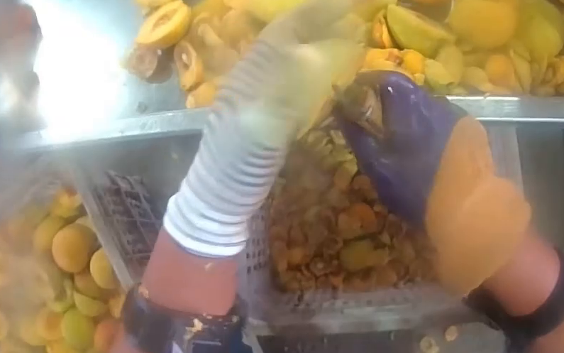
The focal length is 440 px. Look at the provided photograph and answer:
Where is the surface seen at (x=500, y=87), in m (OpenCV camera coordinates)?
(0.181, -0.076, 0.324)

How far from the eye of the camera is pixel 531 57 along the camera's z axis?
1.073 ft

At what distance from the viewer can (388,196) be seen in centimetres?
26.2

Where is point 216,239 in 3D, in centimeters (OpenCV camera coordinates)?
(-3.7, 3.6, 24.5)

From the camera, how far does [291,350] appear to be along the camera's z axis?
28.98 inches

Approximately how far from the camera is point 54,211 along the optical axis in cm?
59.5

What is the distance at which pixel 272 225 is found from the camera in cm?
71.7

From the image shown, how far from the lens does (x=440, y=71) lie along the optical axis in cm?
31.7

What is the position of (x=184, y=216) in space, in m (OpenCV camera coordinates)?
(-0.055, 0.022, 0.240)

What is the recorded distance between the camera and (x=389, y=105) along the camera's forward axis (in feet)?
0.831

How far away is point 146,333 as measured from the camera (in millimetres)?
252

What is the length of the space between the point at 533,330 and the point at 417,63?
0.699ft

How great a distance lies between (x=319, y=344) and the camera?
0.744 meters
